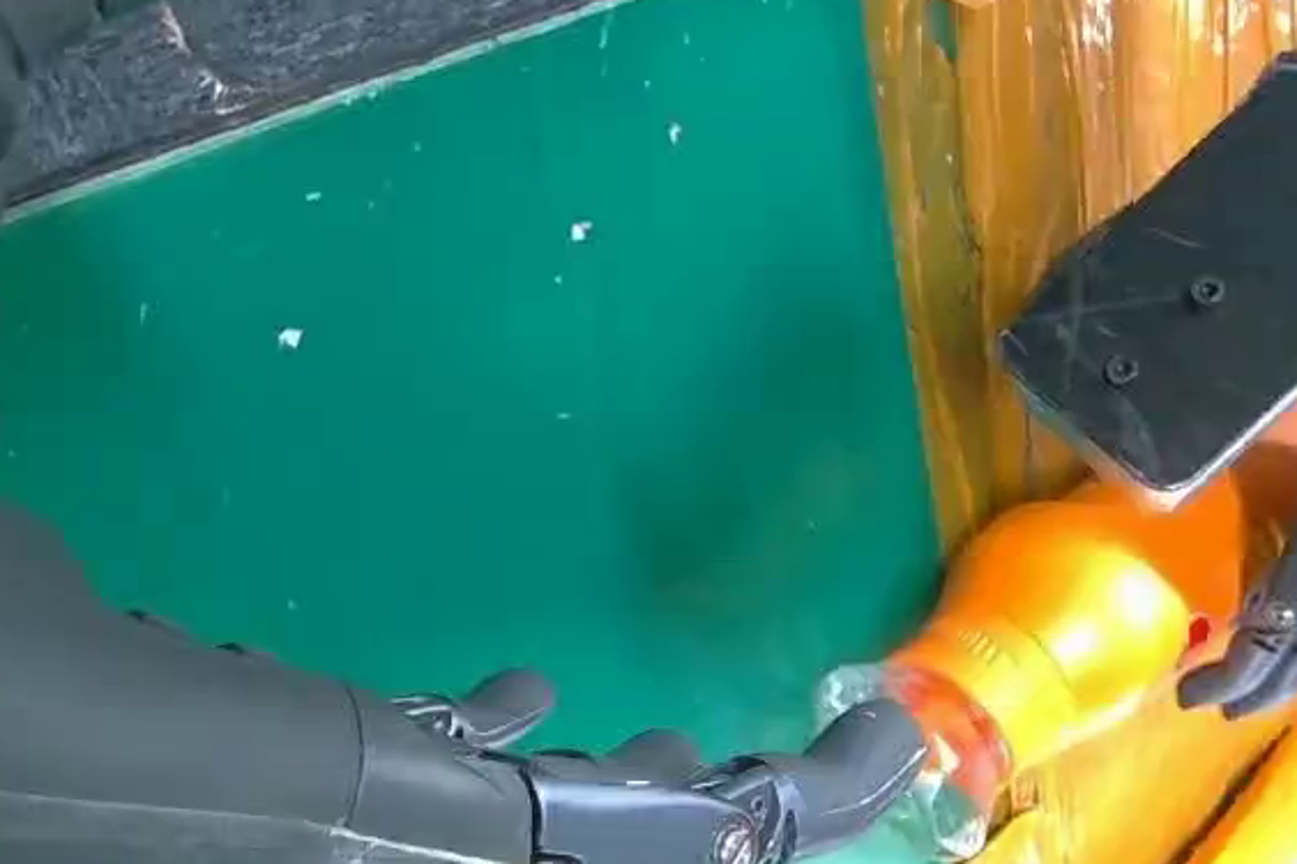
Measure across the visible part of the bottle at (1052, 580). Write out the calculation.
Actual size ≈ 6.8 cm
Opposite edges: (1000, 517), (1144, 691)
Size in the image = √((1144 - 1000)² + (691 - 517)²) = 226 px
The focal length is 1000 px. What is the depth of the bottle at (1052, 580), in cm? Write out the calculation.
Distance = focal length × actual size / size in the image = 1000 × 6.8 / 226 = 30.1 cm
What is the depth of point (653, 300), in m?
0.243
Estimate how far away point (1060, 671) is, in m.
0.297
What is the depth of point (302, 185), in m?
0.188
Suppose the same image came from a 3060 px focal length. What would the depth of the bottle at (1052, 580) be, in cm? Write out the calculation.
Distance = focal length × actual size / size in the image = 3060 × 6.8 / 226 = 92.1 cm
